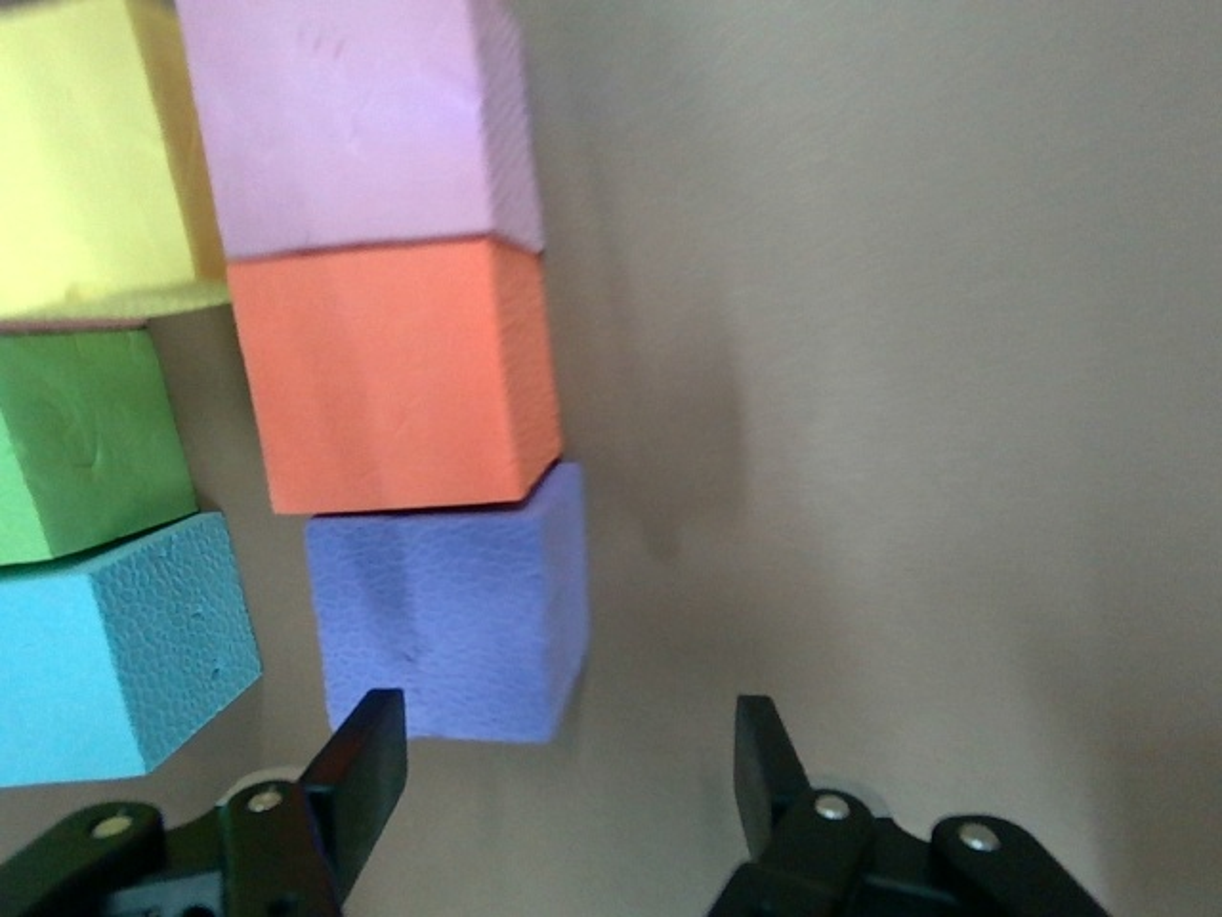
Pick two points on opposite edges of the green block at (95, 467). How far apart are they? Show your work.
Physical size ≈ 6.0 cm
Edge pixels: (89, 332), (99, 545)
Size in pixels = √((99 - 89)² + (545 - 332)²) = 213 px
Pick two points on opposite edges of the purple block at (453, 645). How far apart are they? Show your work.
Physical size ≈ 5.7 cm
Edge pixels: (444, 513), (460, 740)
Size in pixels = √((460 - 444)² + (740 - 513)²) = 228 px
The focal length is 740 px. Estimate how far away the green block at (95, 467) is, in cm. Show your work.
Depth = focal length · physical size / size in pixels = 740 · 6.0 / 213 = 20.8 cm
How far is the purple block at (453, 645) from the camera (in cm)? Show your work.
Depth = focal length · physical size / size in pixels = 740 · 5.7 / 228 = 18.5 cm
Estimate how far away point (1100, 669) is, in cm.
22.2
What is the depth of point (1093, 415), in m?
0.208
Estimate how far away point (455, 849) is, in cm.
25.8
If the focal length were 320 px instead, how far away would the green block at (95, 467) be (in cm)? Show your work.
Depth = focal length · physical size / size in pixels = 320 · 6.0 / 213 = 9.0 cm
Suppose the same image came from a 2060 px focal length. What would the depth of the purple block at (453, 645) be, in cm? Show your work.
Depth = focal length · physical size / size in pixels = 2060 · 5.7 / 228 = 51.5 cm
